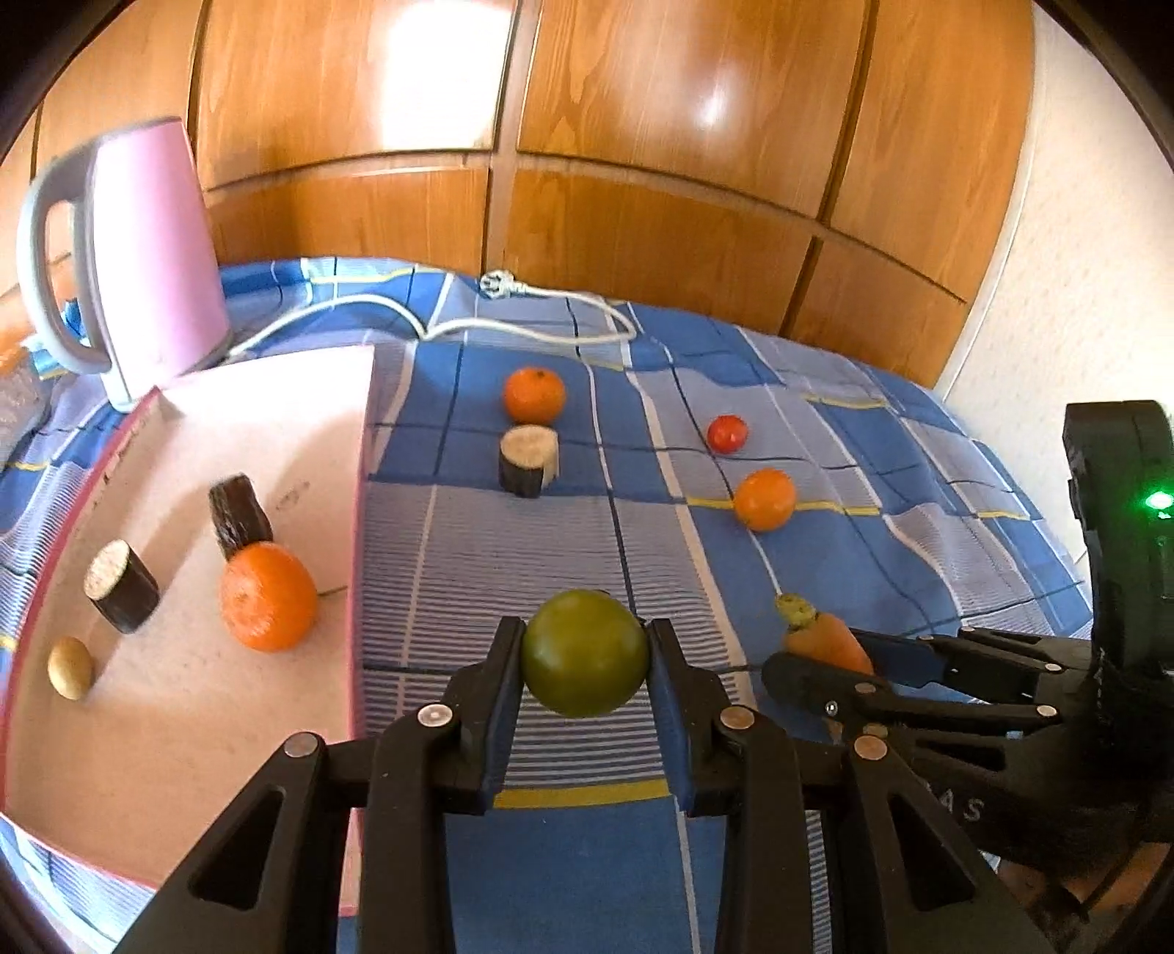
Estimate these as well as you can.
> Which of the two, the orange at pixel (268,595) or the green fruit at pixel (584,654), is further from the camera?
orange
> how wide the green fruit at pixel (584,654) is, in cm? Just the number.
3.1
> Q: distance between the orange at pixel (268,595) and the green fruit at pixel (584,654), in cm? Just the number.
11.0
